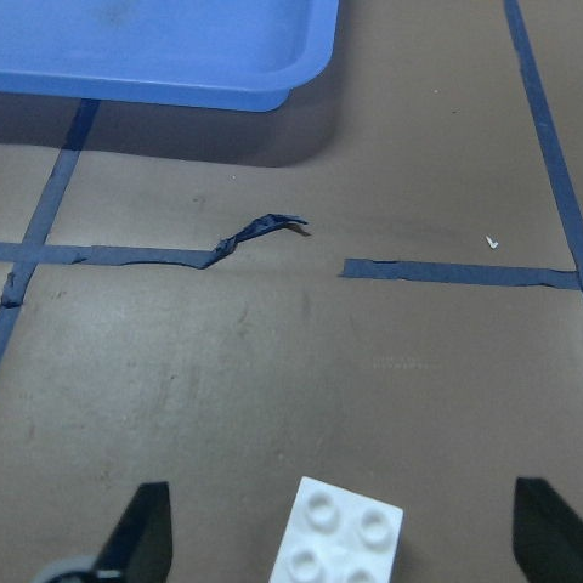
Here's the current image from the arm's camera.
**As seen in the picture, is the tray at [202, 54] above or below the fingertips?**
Above.

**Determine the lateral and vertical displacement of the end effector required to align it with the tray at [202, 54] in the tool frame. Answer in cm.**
Left 6.8 centimetres, then up 17.9 centimetres.

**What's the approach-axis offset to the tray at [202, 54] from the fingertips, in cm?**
Around 18.0 centimetres.

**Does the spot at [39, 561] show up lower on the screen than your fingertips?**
Yes.

